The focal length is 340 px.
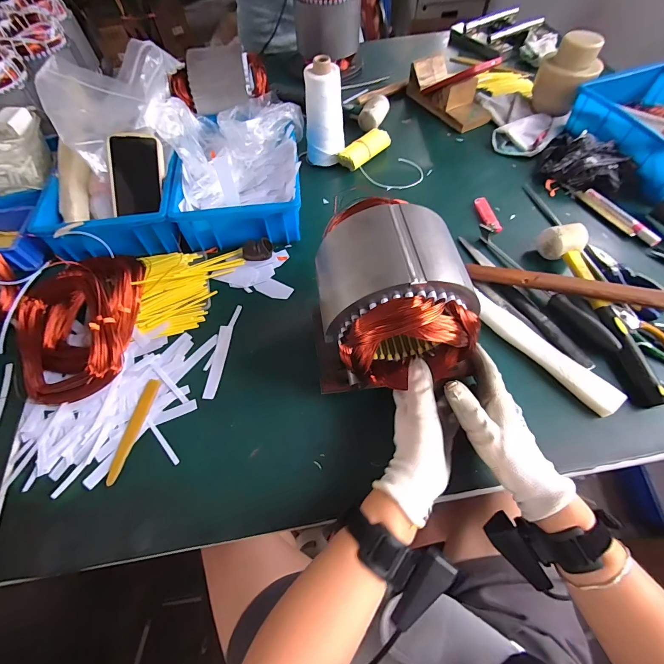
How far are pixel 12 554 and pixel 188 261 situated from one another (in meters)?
0.422

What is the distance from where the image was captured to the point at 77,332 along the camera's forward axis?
19.66 inches

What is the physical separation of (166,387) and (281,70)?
1067 mm

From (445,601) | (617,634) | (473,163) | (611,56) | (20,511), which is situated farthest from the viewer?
(611,56)

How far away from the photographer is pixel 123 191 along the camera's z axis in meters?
0.541

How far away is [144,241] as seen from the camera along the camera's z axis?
545mm

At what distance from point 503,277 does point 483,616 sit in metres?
0.471

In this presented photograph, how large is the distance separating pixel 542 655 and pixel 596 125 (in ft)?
2.840

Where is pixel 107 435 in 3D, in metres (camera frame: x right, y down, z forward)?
(-0.280, 0.129, 0.422)

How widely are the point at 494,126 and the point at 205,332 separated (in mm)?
739

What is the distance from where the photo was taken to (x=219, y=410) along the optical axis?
43.8 centimetres

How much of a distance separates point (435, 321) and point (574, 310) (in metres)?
0.304

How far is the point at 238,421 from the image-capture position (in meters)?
0.431

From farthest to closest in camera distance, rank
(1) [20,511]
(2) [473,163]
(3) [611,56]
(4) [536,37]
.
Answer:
(3) [611,56], (4) [536,37], (2) [473,163], (1) [20,511]

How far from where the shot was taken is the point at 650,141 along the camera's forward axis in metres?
0.580

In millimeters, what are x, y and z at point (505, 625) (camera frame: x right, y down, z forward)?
(229, 387, 444)

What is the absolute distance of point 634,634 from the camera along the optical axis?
0.930 ft

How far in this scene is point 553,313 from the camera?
19.43 inches

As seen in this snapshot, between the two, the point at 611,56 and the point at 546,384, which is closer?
the point at 546,384

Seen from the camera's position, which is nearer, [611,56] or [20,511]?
[20,511]

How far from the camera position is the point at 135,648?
90.3cm

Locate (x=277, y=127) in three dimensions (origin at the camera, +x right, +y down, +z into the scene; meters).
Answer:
(-0.094, -0.352, 0.580)
